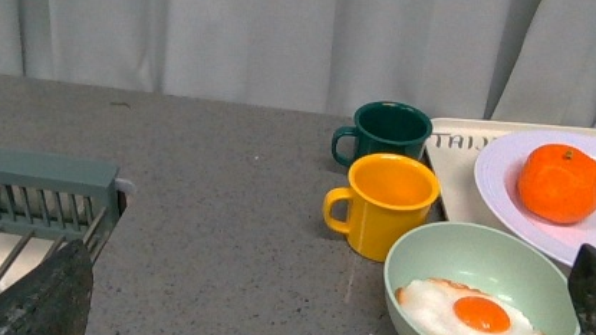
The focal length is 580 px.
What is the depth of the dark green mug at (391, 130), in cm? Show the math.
Physical size ≈ 9.9 cm
Opposite edges: (332, 137), (432, 126)
Size in the image = √((432 − 332)² + (137 − 126)²) = 101 px
Depth = focal length × physical size ÷ size in the image = 580 × 9.9 ÷ 101 = 56.9 cm
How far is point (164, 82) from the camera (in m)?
0.720
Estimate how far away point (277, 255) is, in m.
0.497
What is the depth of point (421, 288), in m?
0.435
